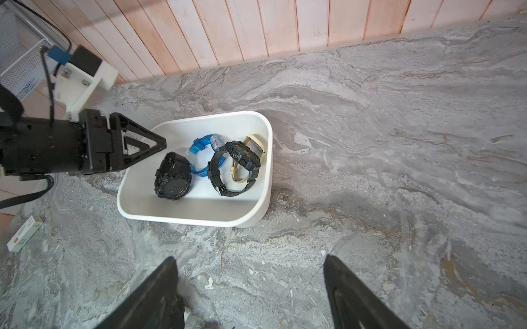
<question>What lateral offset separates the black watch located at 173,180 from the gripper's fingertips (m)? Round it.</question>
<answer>left: 0.13 m</answer>
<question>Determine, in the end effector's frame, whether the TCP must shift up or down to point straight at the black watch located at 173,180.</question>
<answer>down</answer>
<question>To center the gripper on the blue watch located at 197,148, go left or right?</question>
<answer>left</answer>
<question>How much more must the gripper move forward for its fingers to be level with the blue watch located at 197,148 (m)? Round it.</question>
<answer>around 0.26 m</answer>
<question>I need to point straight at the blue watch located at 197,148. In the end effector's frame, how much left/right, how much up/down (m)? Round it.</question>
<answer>left: 0.11 m / down: 0.05 m</answer>
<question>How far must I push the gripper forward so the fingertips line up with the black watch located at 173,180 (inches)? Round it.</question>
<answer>around 7 in</answer>
